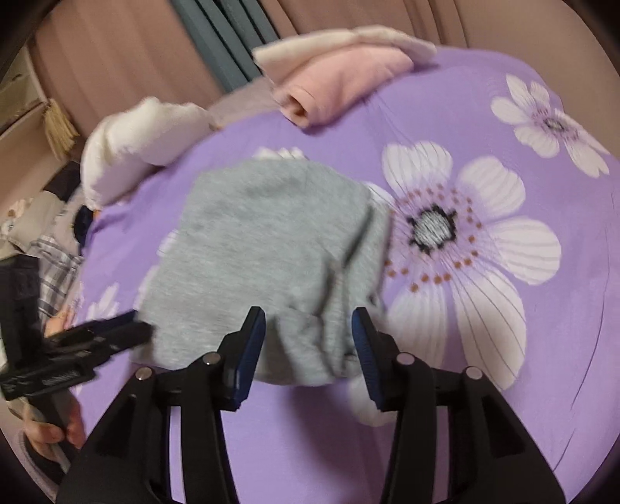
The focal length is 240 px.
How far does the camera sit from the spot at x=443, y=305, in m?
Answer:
Roughly 0.137 meters.
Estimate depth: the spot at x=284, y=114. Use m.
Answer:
Roughly 0.340 meters.
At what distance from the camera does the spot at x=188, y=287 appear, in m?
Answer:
Roughly 0.187 meters.
